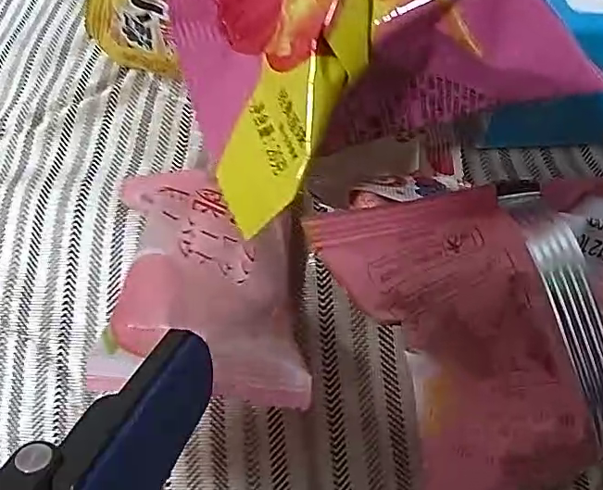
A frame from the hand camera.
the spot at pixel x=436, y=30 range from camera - 11.3 centimeters
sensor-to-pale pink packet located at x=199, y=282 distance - 13.3 centimeters
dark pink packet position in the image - x=486, y=337
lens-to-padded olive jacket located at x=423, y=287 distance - no padded olive jacket in this image
